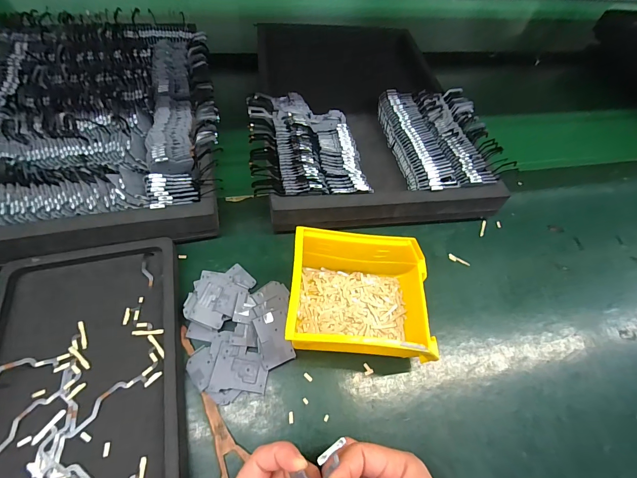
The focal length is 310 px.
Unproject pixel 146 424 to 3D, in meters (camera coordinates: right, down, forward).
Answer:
(-0.139, 0.150, 0.251)

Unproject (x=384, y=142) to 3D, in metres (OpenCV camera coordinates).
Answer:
(0.096, -0.140, 0.449)

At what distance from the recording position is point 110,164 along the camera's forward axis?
351 millimetres

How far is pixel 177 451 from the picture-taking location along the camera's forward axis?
238mm

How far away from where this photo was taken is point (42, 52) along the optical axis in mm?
434

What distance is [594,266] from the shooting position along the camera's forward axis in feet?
1.249

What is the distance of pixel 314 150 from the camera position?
37.8 centimetres

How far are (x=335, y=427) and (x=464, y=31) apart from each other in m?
1.251

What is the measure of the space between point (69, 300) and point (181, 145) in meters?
0.200

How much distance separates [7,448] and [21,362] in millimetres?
61

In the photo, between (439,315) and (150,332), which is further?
(439,315)

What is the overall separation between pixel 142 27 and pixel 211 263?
0.419 m

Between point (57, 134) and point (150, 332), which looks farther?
point (57, 134)

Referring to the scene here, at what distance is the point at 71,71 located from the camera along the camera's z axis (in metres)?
0.424

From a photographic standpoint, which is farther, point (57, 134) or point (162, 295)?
point (57, 134)

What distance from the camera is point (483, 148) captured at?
0.413 m

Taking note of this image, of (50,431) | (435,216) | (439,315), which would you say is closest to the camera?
(50,431)

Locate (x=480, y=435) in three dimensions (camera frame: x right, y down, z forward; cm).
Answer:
(14.7, 17.9, 28.3)

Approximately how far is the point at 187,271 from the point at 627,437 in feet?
1.487

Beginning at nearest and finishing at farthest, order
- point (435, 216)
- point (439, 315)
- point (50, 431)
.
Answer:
point (50, 431) < point (439, 315) < point (435, 216)

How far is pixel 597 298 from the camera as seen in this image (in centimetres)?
36.2

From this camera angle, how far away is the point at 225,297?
0.308 m

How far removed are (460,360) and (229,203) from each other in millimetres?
312
